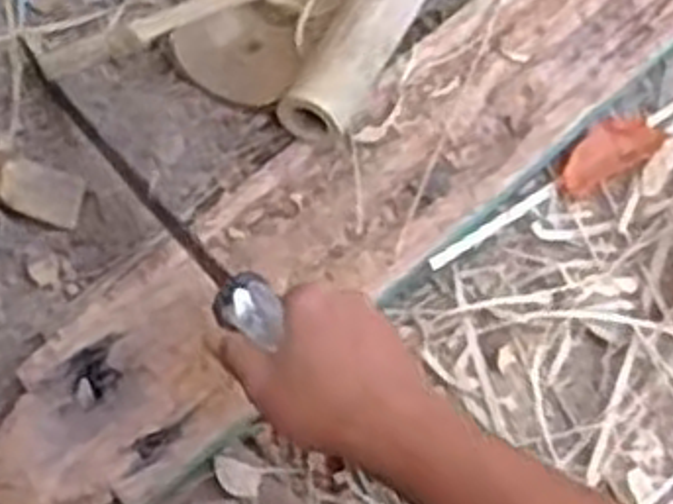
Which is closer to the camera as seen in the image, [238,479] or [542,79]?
[238,479]

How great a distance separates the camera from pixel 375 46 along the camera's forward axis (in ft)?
2.681

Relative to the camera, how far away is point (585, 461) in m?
0.806

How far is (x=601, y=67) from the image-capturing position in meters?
0.867

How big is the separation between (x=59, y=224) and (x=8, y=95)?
0.099 metres

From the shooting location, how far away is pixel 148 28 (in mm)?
812

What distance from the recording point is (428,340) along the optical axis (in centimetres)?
82.5

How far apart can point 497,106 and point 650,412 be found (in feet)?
0.701

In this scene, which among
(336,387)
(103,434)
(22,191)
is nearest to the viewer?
(336,387)

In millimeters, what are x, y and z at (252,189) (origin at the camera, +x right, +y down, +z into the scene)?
(-53, -39, 809)

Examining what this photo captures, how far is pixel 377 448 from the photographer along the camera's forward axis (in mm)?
554

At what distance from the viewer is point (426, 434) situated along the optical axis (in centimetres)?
54.3

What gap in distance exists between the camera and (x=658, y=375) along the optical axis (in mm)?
826

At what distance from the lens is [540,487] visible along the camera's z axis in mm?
495

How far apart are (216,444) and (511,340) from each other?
204 millimetres

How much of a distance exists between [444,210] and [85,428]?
26.0 cm

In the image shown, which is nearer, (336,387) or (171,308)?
(336,387)

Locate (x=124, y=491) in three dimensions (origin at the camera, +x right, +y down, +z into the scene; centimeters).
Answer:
(-11.9, 13.4, 72.4)

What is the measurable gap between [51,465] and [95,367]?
0.064 metres

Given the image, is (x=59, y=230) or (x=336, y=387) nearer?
(x=336, y=387)

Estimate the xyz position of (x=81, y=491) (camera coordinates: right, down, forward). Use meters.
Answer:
(-0.144, 0.135, 0.725)

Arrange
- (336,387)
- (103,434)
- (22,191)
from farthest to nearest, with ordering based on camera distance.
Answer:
1. (22,191)
2. (103,434)
3. (336,387)

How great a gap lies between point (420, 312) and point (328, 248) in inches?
3.11
